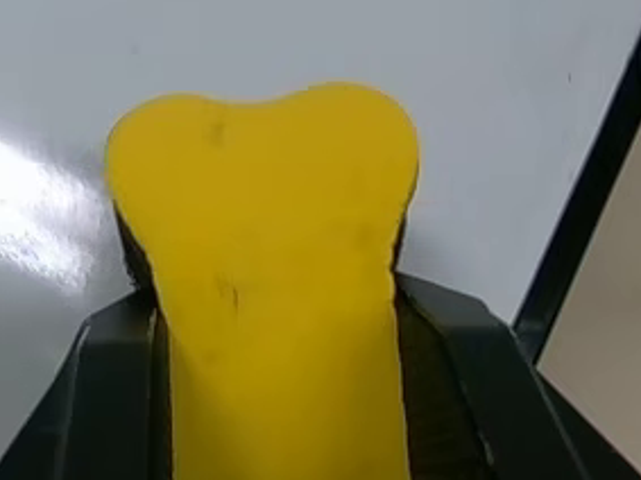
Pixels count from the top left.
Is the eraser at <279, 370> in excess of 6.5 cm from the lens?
yes
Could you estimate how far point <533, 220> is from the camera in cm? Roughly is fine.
around 13 cm
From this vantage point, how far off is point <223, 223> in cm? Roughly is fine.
around 10 cm
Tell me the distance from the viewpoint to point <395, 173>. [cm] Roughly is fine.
around 10 cm
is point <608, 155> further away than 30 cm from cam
no
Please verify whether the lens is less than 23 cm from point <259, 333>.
yes
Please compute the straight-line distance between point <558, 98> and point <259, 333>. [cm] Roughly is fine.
around 7 cm
